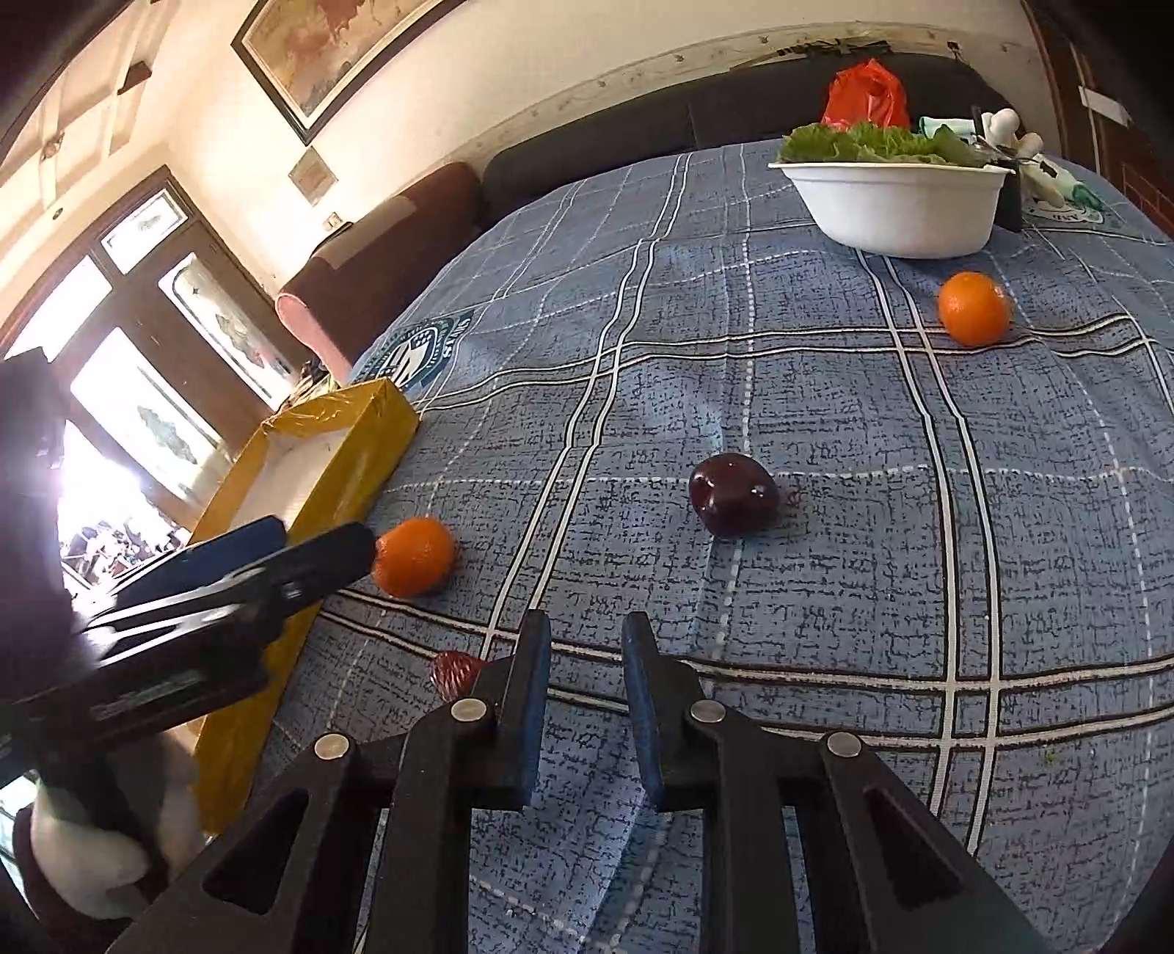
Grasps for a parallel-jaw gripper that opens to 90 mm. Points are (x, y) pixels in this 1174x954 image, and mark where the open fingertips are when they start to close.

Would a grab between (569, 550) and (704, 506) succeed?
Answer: No

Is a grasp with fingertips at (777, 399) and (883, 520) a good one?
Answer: No

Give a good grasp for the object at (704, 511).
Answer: [[663, 525], [805, 481]]

